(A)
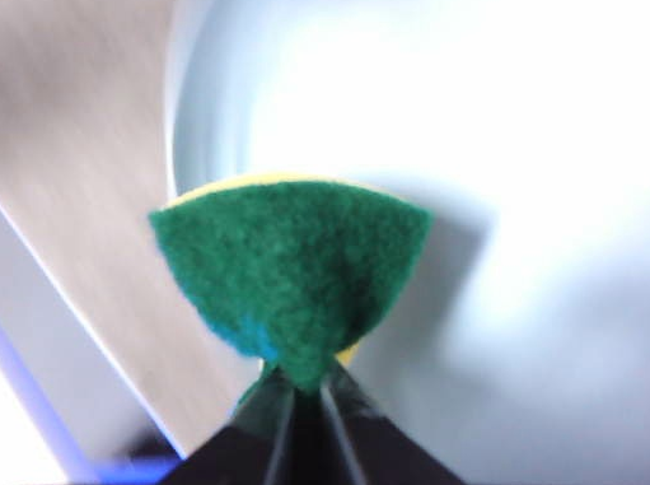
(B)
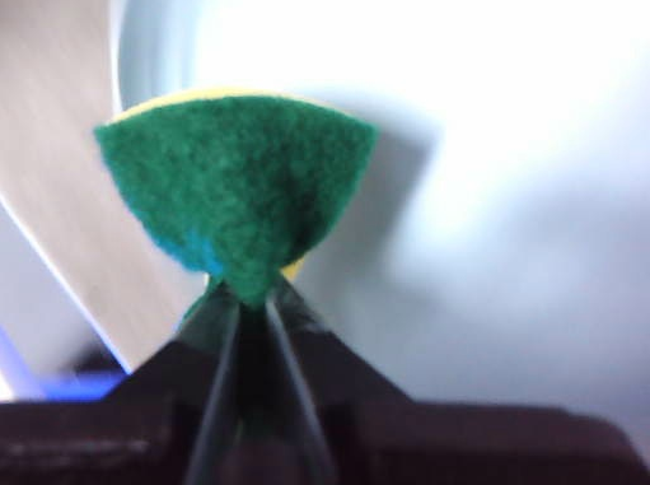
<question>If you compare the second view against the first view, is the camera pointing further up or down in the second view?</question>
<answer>down</answer>
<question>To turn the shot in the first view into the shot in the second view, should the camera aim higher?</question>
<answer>no</answer>
